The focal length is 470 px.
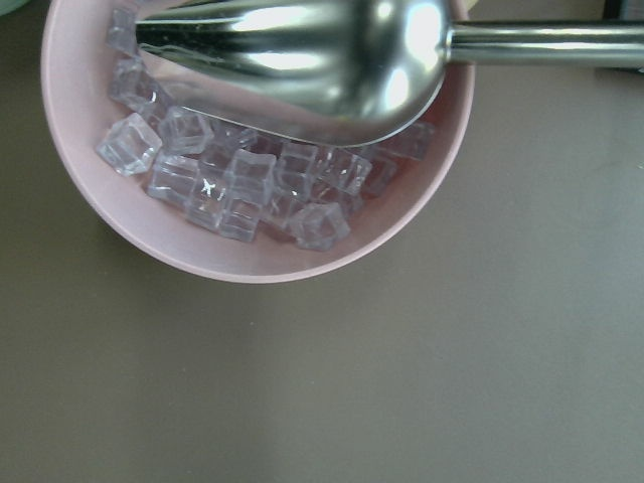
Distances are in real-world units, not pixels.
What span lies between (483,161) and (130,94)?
21.8 centimetres

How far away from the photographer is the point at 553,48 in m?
0.183

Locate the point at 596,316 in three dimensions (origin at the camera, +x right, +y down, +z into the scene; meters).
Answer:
(0.184, 0.052, 0.314)

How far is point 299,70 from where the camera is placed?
0.197m

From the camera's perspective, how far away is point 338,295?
309 millimetres

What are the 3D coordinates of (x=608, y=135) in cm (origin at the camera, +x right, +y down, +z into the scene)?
(19.0, -7.0, 31.0)

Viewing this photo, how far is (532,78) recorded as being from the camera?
307mm

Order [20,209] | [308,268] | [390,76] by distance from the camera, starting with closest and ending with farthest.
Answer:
[390,76] → [308,268] → [20,209]

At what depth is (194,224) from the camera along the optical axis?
0.808 feet

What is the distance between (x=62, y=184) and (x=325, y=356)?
0.679 ft

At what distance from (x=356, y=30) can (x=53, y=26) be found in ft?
0.427

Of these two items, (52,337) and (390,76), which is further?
(52,337)

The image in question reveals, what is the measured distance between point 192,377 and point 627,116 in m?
0.338

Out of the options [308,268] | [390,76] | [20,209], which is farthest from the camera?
[20,209]

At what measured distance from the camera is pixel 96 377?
308mm

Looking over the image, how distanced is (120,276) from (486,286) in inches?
9.58

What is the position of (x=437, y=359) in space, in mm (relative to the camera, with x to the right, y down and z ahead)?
(76, 80, 312)

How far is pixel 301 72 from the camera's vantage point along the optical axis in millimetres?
197

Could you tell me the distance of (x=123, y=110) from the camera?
24.5 centimetres

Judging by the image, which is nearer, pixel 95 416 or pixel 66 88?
pixel 66 88

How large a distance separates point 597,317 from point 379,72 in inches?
9.24

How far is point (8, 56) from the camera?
0.303 m

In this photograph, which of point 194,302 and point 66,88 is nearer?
point 66,88
